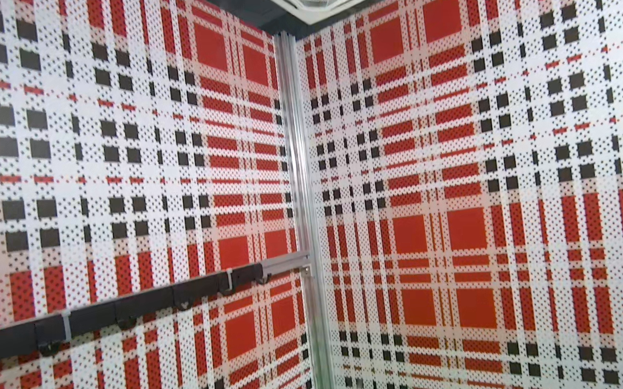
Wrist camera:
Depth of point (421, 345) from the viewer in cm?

roughly 68.1 cm

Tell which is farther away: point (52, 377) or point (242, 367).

point (242, 367)

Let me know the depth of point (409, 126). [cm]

roughly 69.0 cm

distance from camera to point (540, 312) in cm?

roughly 55.1 cm

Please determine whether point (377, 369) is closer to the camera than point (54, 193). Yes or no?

no

